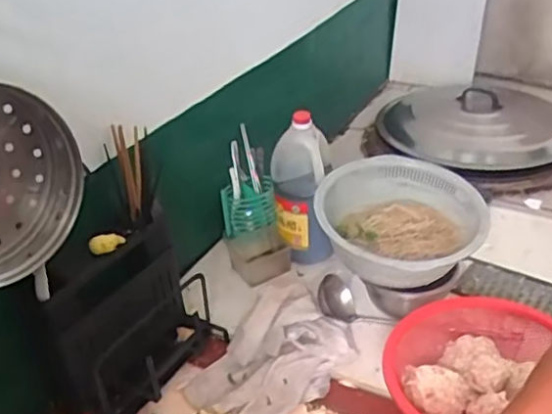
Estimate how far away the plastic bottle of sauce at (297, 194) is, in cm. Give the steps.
Opposite edges: (299, 110), (302, 265)
Physical size ≈ 29.1 cm
Apparent size = √((302 - 299)² + (265 - 110)²) = 155 px
Focal length ≈ 610 px
Distance from the camera = focal length · physical size / apparent size = 610 · 29.1 / 155 = 114.5 cm
